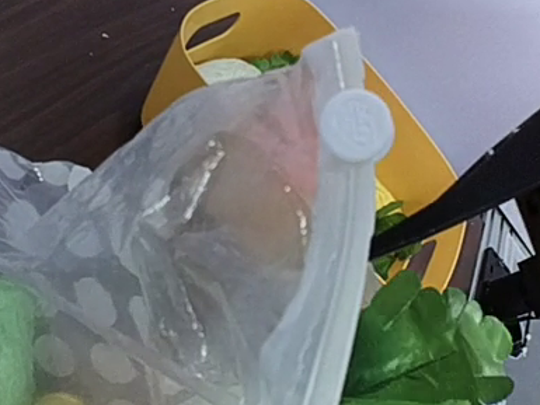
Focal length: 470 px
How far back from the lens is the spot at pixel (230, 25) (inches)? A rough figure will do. About 19 in
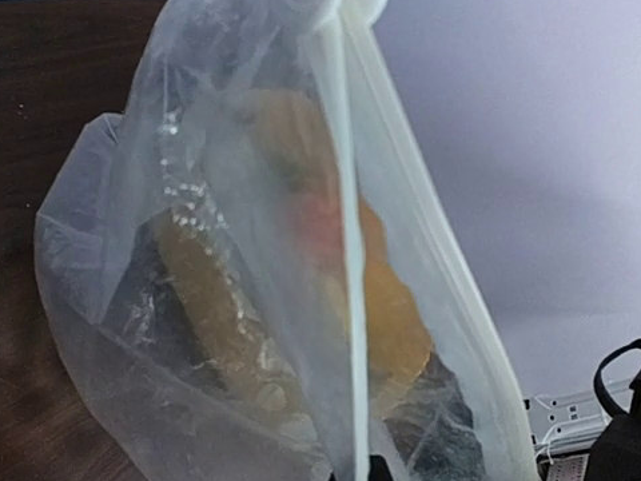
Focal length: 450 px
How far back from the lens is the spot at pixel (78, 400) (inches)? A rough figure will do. About 12 in
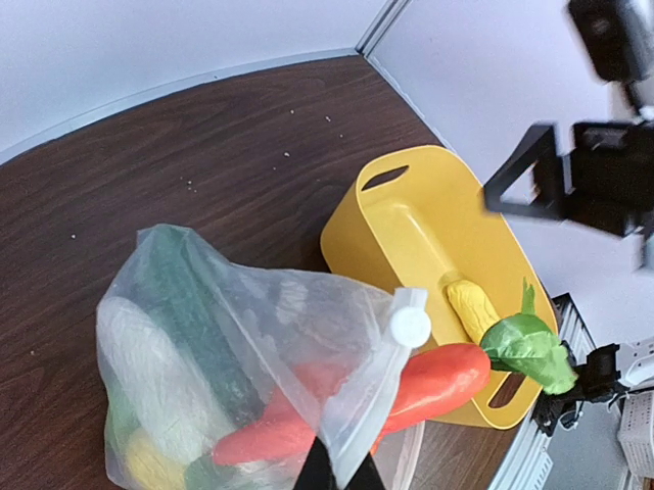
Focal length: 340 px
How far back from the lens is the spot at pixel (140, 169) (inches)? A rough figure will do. About 13 in
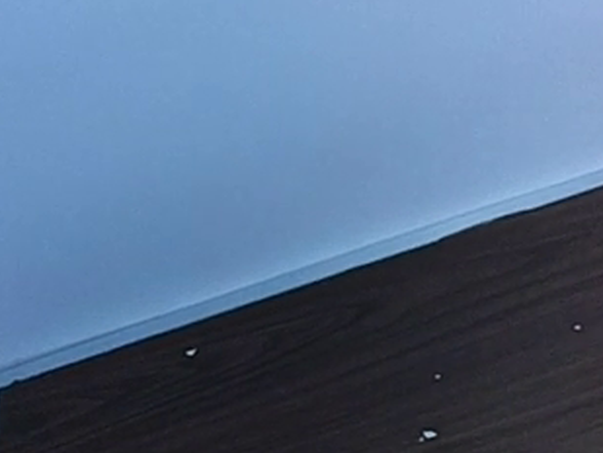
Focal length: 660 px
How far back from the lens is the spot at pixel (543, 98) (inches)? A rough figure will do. About 21 in
